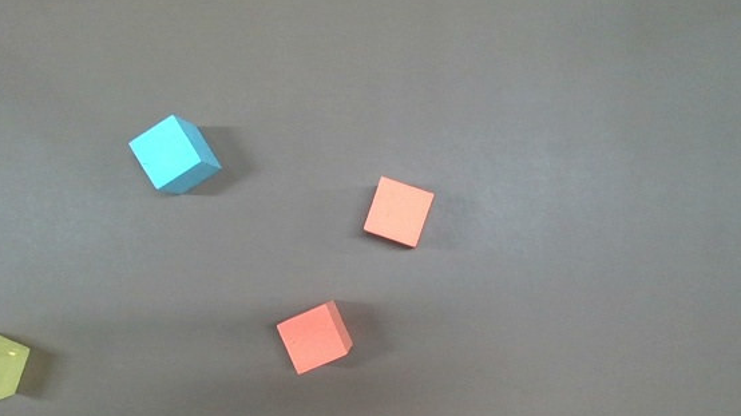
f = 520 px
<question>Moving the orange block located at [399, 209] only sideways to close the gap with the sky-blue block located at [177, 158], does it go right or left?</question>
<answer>left</answer>
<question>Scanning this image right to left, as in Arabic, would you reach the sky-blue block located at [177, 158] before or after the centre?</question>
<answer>after</answer>
